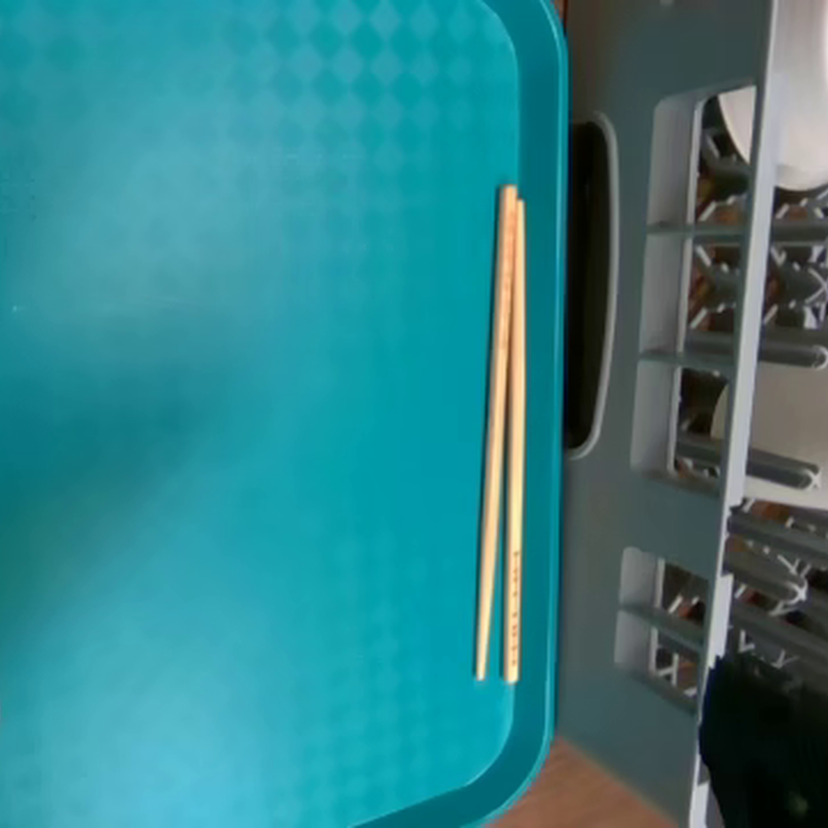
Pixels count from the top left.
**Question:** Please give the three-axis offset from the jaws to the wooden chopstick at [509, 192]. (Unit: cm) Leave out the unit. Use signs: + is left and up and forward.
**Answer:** -7.2, 1.5, 27.5

